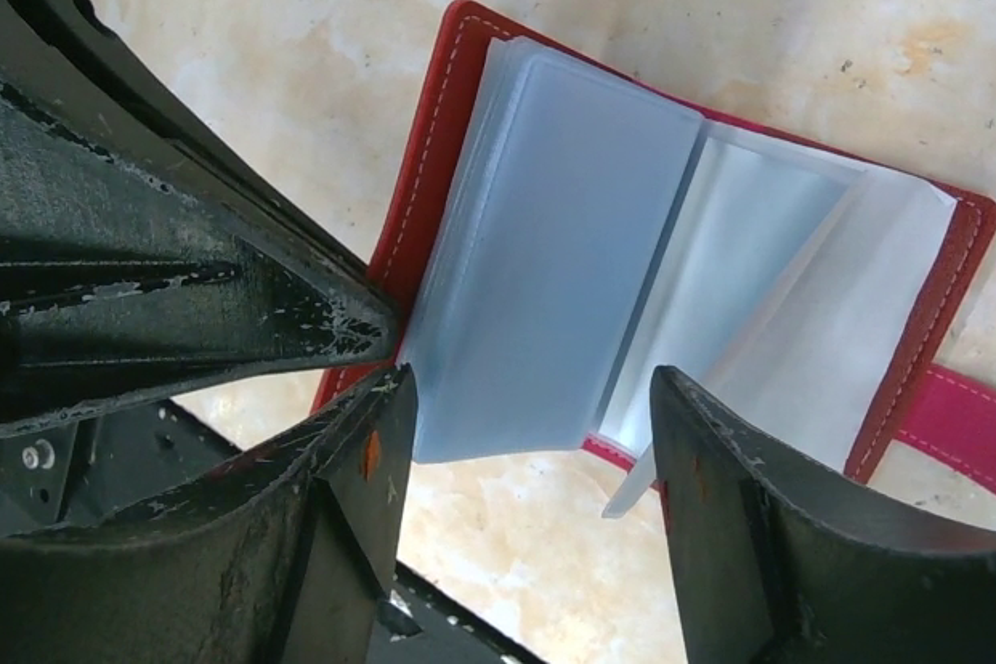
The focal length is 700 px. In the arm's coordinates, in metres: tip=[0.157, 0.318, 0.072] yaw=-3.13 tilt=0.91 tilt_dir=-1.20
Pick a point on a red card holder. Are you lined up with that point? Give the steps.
Red card holder: pixel (472, 26)
Where the gripper would land if it went straight down: (572, 362)
Offset right in the picture ≈ -0.005 m
Offset up in the picture ≈ 0.072 m
Picture right, in the arm's axes = (cos(yaw), sin(yaw)) = (cos(-3.13), sin(-3.13)) = (-1.000, -0.012)
Picture up, in the arm's axes = (-sin(yaw), cos(yaw)) = (0.012, -1.000)
Move = offset right × picture right + offset up × picture up = -0.005 × (-1.000, -0.012) + 0.072 × (0.012, -1.000) = (0.006, -0.072) m
Goal = tip + move = (0.157, 0.318) + (0.006, -0.072) = (0.163, 0.246) m
Distance to move = √(0.006² + (-0.072)²) = 0.072 m
Lined up (within 0.02 m)? 0.072 ≥ 0.02, so no
